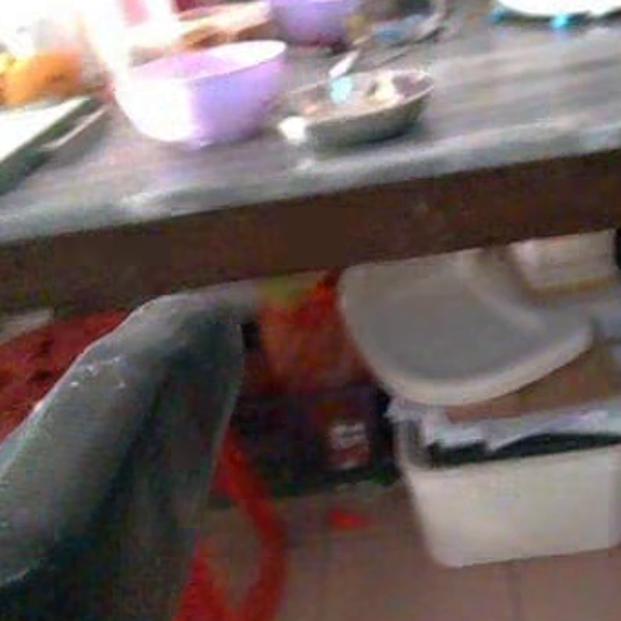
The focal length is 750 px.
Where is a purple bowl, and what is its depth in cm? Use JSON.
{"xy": [314, 11], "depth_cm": 93.5}
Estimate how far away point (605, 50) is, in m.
0.740
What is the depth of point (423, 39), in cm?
91.2
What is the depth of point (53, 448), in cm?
6.4
